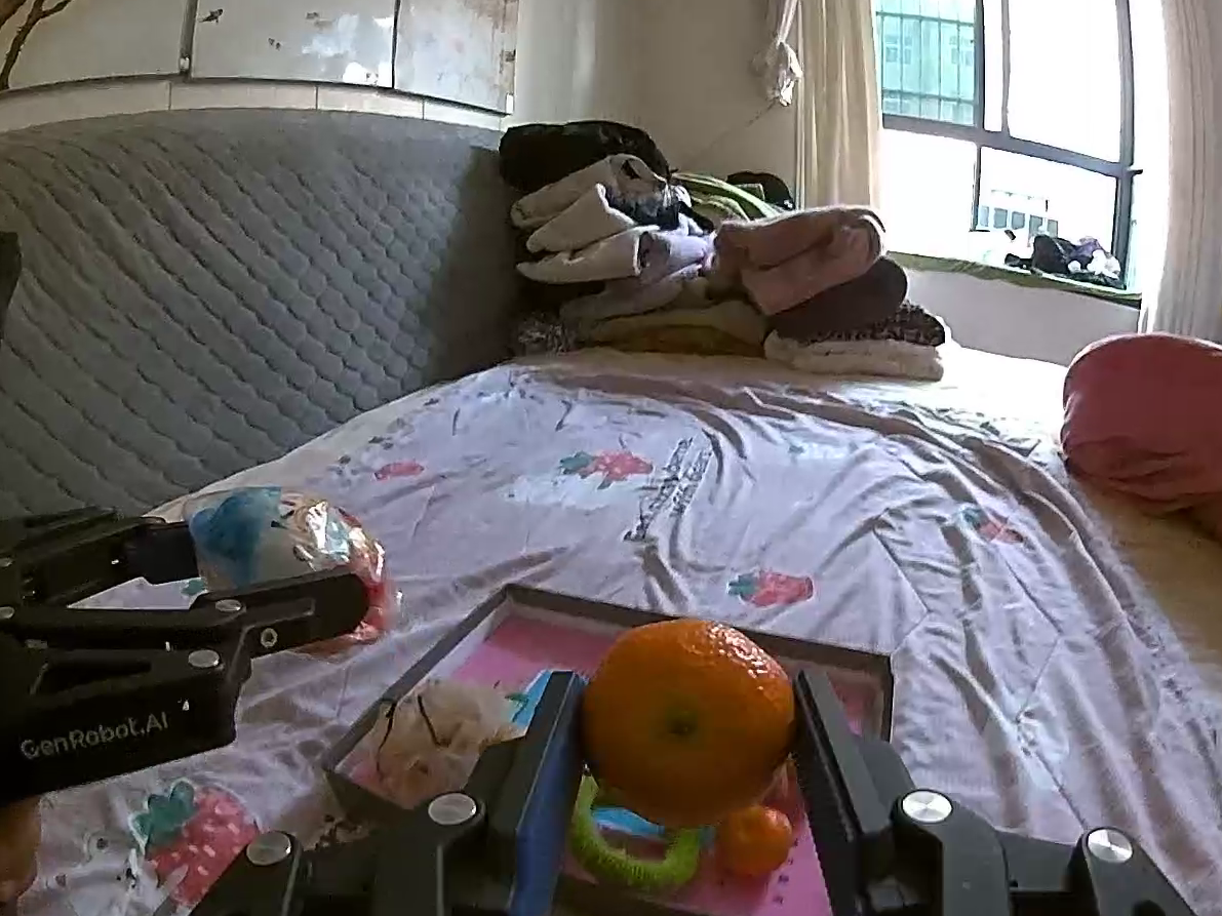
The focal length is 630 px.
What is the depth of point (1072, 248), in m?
2.489
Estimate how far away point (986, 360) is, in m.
1.434
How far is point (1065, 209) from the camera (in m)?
2.693
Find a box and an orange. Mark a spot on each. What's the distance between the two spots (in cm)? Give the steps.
Box: at (529, 630), depth ≈ 47.4 cm
Orange: at (688, 713), depth ≈ 10.1 cm
Difference in the image plane ≈ 13.4 cm
Depth difference = 47.4 - 10.1 = 37.3 cm
Straight-line distance = √(difference in the image plane² + depth difference²) = √(13.4² + 37.3²) = 39.6 cm
